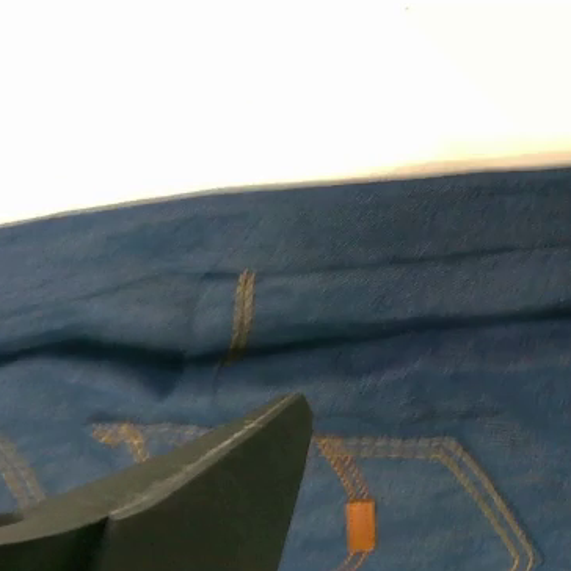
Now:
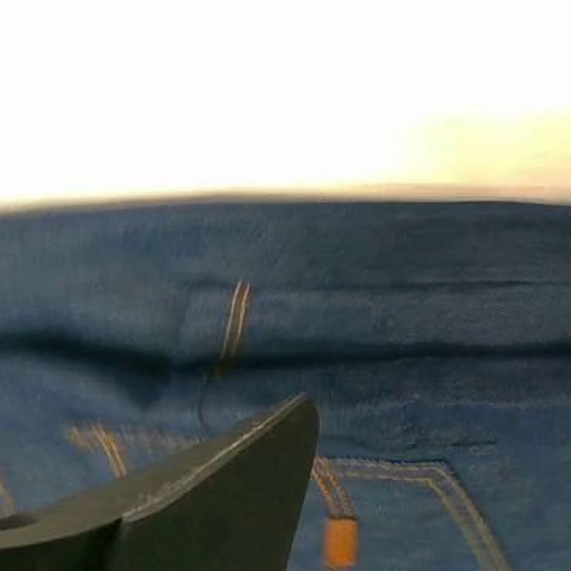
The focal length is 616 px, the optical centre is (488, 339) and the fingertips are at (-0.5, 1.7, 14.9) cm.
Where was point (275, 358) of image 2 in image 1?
[282, 343]
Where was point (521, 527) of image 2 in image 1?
[539, 502]
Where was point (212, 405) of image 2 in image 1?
[225, 394]
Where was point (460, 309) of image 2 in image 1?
[453, 281]
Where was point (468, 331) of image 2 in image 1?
[463, 302]
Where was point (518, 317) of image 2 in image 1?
[510, 284]
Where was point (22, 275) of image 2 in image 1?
[42, 280]
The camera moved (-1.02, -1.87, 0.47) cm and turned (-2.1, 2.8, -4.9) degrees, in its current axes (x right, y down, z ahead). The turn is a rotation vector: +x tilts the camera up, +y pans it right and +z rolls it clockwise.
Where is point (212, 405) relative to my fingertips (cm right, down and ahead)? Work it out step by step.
Match in image 1: (225, 394)
Lens distortion: small
Without the rotation = (225, 394) rotated by (2.1, -2.8, 4.9) degrees = (186, 348)
Shift in y = 348 - 405 = -57 px
Pixels from centre = 348 - 339 = 9 px
Depth = (focal length × move down - pixels from centre × move ahead) / shift = (616 × (-1.87) - 9 × 0.47) / (-57) = (-1151.92 - 4.23) / (-57) = -1156.15 / (-57) = 20.3 cm
Right of the camera = (x - centre x) × depth / focal length = (212 - 488) × 20.3 / 616 = -9.1 cm
Down from the camera = (y - centre y) × depth / focal length = (405 - 339) × 20.3 / 616 = 2.2 cm
Offset = (right, down, depth) - fingertips = (-9.1, 2.2, 20.3) - (-0.5, 1.7, 14.9) = (-8.6, 0.5, 5.4) cm
Would closing now pinch that exact spot? no
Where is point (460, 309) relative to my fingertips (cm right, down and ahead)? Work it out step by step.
Match in image 1: (453, 281)
Lens distortion: small
Without the rotation = (453, 281) rotated by (2.1, -2.8, 4.9) degrees = (429, 254)
Shift in y = 254 - 309 = -55 px
Pixels from centre = 254 - 339 = -85 px
Depth = (focal length × move down - pixels from centre × move ahead) / shift = (616 × (-1.87) - (-85) × 0.47) / (-55) = (-1151.92 - (-39.95)) / (-55) = -1111.97 / (-55) = 20.2 cm
Right of the camera = (x - centre x) × depth / focal length = (460 - 488) × 20.2 / 616 = -0.9 cm
Down from the camera = (y - centre y) × depth / focal length = (309 - 339) × 20.2 / 616 = -1.0 cm
Offset = (right, down, depth) - fingertips = (-0.9, -1.0, 20.2) - (-0.5, 1.7, 14.9) = (-0.4, -2.7, 5.3) cm
Would closing now pinch that exact spot? no
